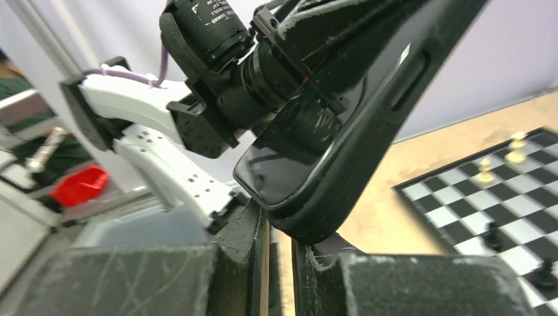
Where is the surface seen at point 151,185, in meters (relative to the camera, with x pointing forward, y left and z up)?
(0.743, 0.348, -0.061)

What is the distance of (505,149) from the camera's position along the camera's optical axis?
0.530 metres

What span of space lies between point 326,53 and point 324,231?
97mm

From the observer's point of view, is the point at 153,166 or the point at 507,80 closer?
the point at 153,166

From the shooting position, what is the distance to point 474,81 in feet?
2.247

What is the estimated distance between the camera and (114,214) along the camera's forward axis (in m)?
0.854

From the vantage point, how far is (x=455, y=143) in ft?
2.042

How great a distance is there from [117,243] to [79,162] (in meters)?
0.996

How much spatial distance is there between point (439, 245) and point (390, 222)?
0.088 m

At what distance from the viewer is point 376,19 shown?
12.1 cm

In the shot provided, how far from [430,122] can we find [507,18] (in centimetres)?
26.5

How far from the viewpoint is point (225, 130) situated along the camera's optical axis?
0.893 feet

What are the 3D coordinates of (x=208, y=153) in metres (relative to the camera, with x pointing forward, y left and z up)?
(0.299, 0.080, 0.009)

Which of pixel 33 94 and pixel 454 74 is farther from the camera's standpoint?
pixel 33 94

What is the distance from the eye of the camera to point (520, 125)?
60.1 centimetres

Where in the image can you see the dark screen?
[296,145]

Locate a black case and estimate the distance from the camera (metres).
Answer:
[368,158], 0.081 metres

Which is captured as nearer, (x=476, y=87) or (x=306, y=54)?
(x=306, y=54)

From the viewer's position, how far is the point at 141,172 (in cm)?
71.7
